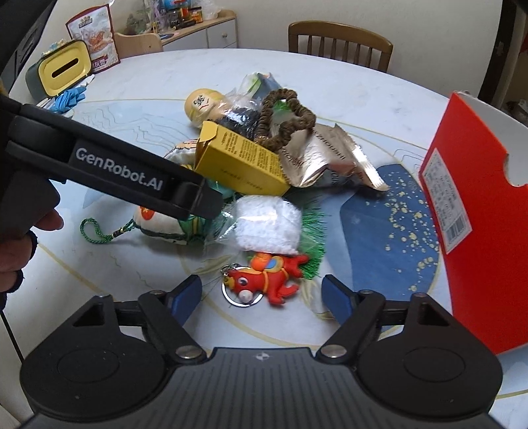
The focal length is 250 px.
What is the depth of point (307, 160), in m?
0.197
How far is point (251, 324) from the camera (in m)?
0.152
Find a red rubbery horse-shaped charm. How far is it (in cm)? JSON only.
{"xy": [268, 273], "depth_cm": 15.8}
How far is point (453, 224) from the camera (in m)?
0.165
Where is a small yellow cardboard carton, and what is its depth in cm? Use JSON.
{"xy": [228, 158], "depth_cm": 16.9}
